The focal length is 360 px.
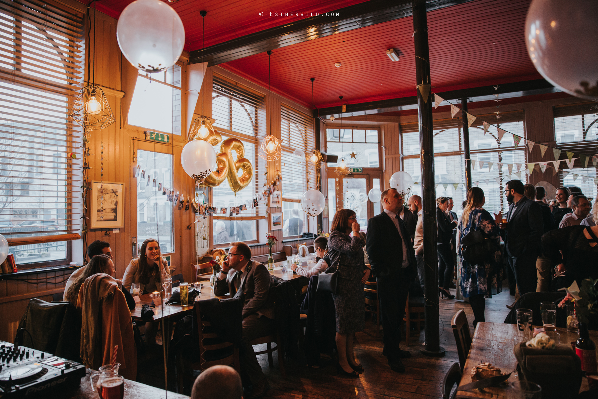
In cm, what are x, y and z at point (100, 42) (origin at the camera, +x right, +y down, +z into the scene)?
(-249, -197, 450)

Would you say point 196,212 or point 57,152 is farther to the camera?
point 196,212

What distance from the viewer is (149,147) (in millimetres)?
5078

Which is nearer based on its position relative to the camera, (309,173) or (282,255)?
(282,255)

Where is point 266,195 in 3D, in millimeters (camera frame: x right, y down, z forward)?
(-676, -80, 7340)

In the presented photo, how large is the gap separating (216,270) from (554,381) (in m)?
3.37

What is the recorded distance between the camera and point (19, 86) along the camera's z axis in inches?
150

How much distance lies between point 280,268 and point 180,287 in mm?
2196

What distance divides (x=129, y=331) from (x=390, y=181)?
5.86 metres

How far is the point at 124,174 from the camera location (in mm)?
4672

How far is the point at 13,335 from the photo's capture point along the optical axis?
11.8ft

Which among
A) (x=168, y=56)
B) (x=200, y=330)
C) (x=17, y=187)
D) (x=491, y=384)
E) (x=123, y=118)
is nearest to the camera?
(x=491, y=384)

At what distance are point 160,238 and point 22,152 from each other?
6.69 ft

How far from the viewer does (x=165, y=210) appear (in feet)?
17.5

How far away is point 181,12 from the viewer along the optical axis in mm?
4867

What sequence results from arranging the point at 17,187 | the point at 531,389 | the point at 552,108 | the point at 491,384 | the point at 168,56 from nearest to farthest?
the point at 531,389 → the point at 491,384 → the point at 168,56 → the point at 17,187 → the point at 552,108

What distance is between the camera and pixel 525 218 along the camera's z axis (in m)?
3.97

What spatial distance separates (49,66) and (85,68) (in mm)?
360

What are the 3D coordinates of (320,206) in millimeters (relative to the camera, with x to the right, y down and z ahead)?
(432, 147, 7047)

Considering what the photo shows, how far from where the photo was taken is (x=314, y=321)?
11.8 feet

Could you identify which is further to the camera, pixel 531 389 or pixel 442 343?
pixel 442 343

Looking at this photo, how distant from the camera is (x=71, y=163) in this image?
13.9ft

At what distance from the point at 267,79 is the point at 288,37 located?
8.06 ft
